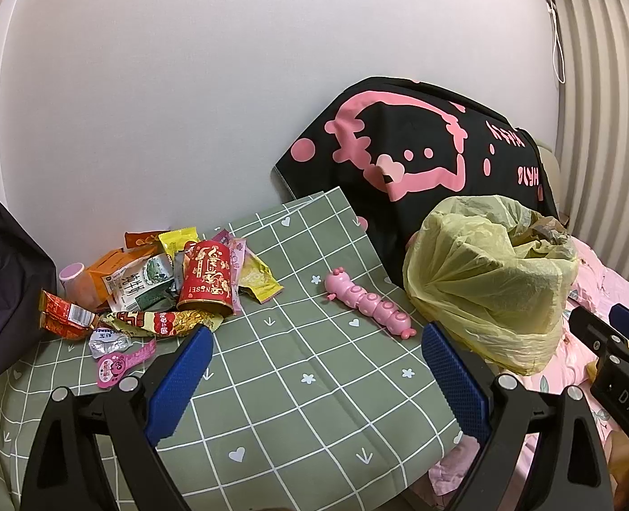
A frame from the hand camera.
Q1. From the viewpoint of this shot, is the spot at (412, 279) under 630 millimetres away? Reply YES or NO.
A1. YES

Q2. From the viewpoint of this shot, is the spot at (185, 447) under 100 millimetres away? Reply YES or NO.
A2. NO

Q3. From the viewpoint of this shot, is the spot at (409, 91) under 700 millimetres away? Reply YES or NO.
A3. YES

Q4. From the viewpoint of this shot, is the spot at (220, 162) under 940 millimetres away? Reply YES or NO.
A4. YES

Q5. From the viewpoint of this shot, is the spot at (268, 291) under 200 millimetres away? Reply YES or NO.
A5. NO

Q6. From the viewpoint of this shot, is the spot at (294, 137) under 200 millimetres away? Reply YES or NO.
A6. NO

